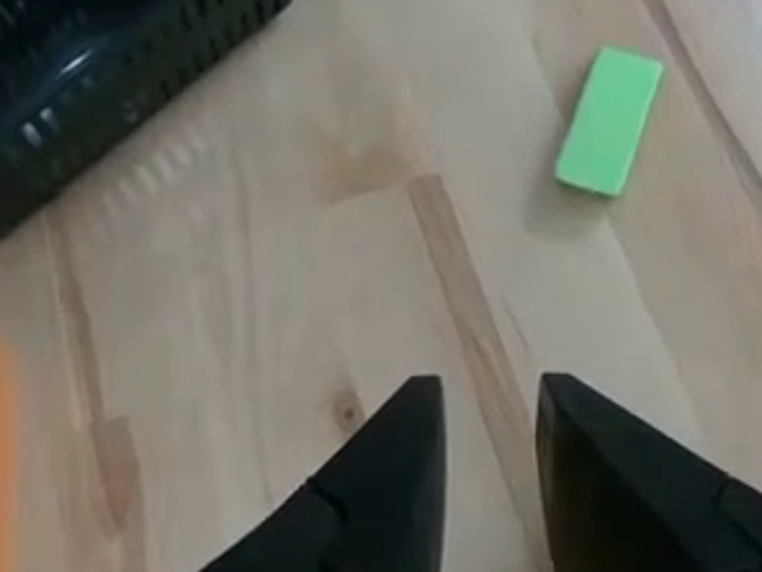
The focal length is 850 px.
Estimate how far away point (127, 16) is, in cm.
29.8
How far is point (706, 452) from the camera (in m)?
0.231
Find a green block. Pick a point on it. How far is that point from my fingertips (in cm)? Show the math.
Where the fingertips would meet: pixel (510, 425), depth ≈ 10.9 cm
Green block: pixel (621, 86), depth ≈ 26.8 cm
Ahead = object depth - fingertip depth = 26.8 - 10.9 = 15.9 cm
Right of the fingertips ≈ 5.1 cm
Down from the fingertips ≈ -8.0 cm
Straight-line distance = √(ahead² + right² + down²) = √(15.9² + 5.1² + (-8.0)²) = 18.5 cm
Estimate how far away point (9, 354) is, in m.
0.250
